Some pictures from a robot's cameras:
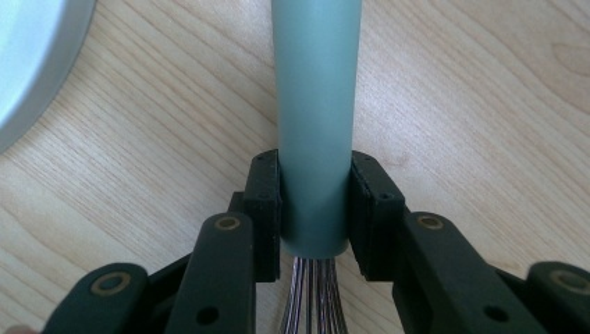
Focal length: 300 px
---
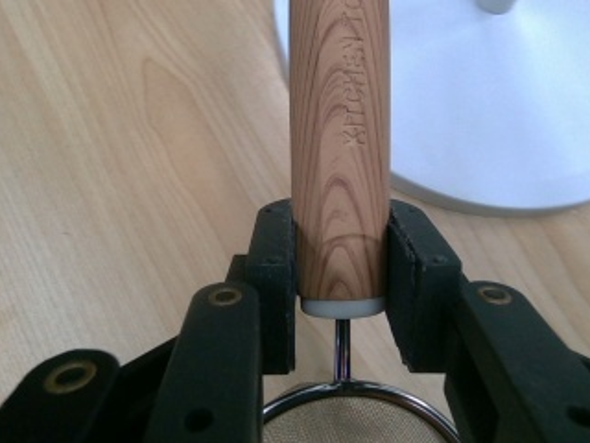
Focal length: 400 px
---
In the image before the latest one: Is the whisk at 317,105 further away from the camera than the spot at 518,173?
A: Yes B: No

B

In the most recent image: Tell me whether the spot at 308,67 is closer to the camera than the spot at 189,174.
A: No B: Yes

B

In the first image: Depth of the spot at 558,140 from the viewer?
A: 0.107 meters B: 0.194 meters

A

